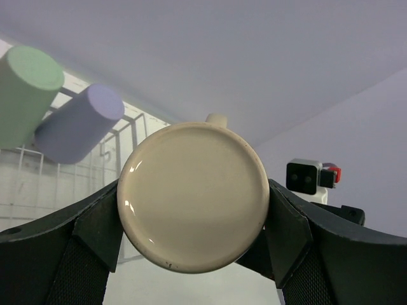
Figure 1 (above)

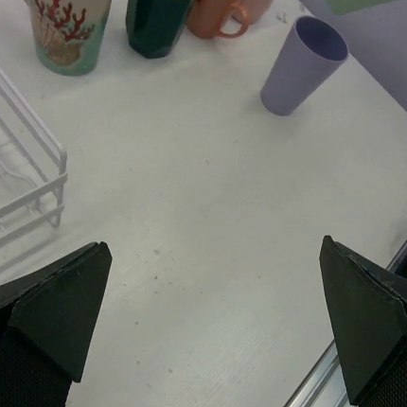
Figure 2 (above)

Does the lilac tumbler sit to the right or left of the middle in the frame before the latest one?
left
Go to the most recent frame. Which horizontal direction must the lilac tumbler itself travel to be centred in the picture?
left
